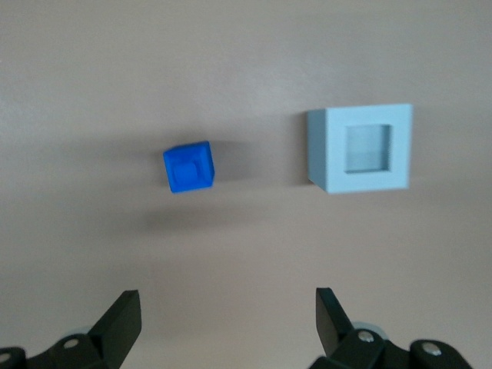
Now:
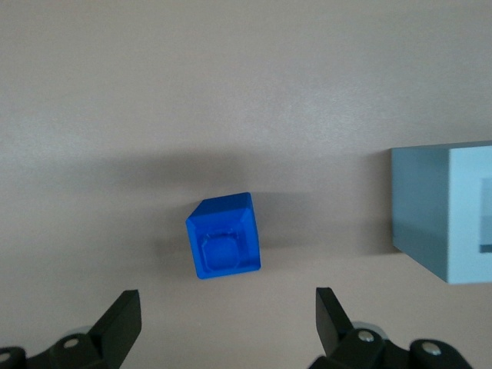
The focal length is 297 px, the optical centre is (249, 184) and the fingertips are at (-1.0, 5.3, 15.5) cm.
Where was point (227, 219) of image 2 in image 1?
[191, 153]
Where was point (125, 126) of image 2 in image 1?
[116, 90]
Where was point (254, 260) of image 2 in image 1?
[208, 180]
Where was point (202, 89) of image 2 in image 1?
[173, 65]
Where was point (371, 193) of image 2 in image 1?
[293, 142]
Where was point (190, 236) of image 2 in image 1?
[166, 164]
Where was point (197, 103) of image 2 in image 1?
[169, 75]
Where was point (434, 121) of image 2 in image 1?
[336, 92]
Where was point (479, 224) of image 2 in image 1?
[345, 156]
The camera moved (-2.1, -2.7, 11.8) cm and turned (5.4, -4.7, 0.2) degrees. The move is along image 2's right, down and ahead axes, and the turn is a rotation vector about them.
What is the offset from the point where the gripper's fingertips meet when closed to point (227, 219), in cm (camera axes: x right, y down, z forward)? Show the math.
In image 1: (191, 153)
Lens distortion: small
With the camera's turn undone = (191, 153) rotated by (-5.4, 4.7, -0.2) degrees = (216, 181)
Shift in y = 181 - 219 = -38 px
Pixels from centre = 181 - 184 = -3 px
Depth = (focal length * move down - pixels from centre * move ahead) / shift = (297 * (-2.7) - (-3) * 11.8) / (-38) = (-801.9 - (-35.4)) / (-38) = -766.5 / (-38) = 20.2 cm
Right of the camera = (x - centre x) * depth / focal length = (227 - 249) * 20.2 / 297 = -1.5 cm
Down from the camera = (y - centre y) * depth / focal length = (219 - 184) * 20.2 / 297 = 2.4 cm
Offset = (right, down, depth) - fingertips = (-1.5, 2.4, 20.2) - (-1.0, 5.3, 15.5) = (-0.5, -2.9, 4.7) cm
If I closed now, would that point be between the fingertips? no
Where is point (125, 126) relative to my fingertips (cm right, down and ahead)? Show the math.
In image 1: (116, 90)
Lens distortion: small
With the camera's turn undone = (116, 90) rotated by (-5.4, 4.7, -0.2) degrees = (147, 123)
Shift in x = 147 - 125 = 22 px
Pixels from centre = 147 - 249 = -102 px
Depth = (focal length * move right - pixels from centre * move ahead) / shift = (297 * (-2.1) - (-102) * 11.8) / 22 = (-623.7 - (-1203.6)) / 22 = 579.9 / 22 = 26.4 cm
Right of the camera = (x - centre x) * depth / focal length = (125 - 249) * 26.4 / 297 = -11.0 cm
Down from the camera = (y - centre y) * depth / focal length = (126 - 184) * 26.4 / 297 = -5.2 cm
Offset = (right, down, depth) - fingertips = (-11.0, -5.2, 26.4) - (-1.0, 5.3, 15.5) = (-10.0, -10.5, 10.9) cm
If I closed now, would that point be between the fingertips? no
